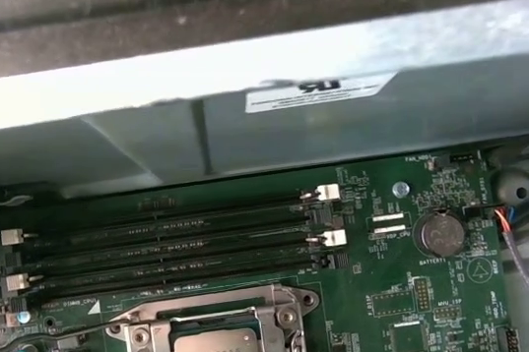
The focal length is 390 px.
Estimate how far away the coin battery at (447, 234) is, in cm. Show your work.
Real size ≈ 2.3 cm
Edge pixels: (417, 234), (465, 234)
Size in pixels = 465 − 417 = 48 px
Distance from the camera = focal length × real size / size in pixels = 390 × 2.3 / 48 = 18.7 cm
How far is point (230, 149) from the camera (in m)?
0.13
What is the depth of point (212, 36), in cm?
4.1
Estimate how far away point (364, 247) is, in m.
0.19
